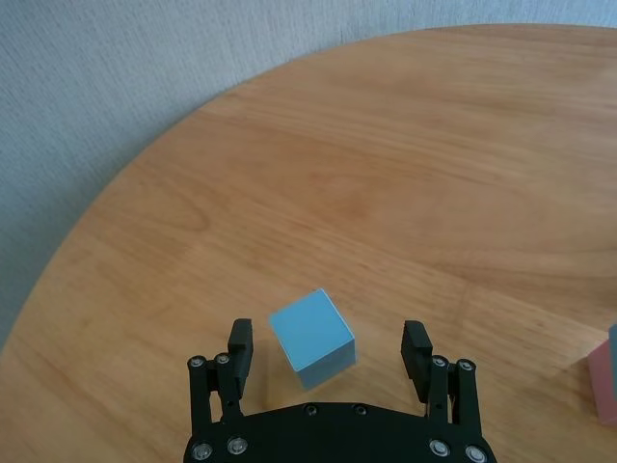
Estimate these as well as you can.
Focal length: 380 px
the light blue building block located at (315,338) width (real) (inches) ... 1.2
